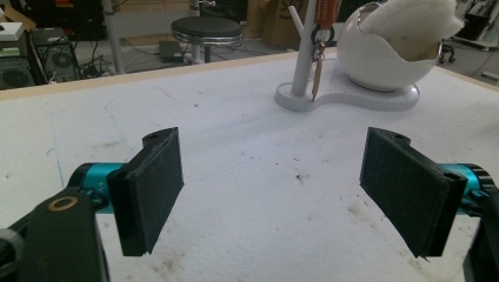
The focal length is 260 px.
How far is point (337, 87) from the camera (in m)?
0.37
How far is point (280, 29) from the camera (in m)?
2.56
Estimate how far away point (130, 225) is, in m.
0.07
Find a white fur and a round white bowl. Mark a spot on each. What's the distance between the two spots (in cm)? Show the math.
White fur: at (413, 22), depth ≈ 30.3 cm
Round white bowl: at (373, 65), depth ≈ 33.4 cm
Gap across the image ≈ 5.3 cm
Depth gap = 33.4 - 30.3 = 3.1 cm
Straight-line distance = √(gap across the image² + depth gap²) = √(5.3² + 3.1²) = 6.1 cm
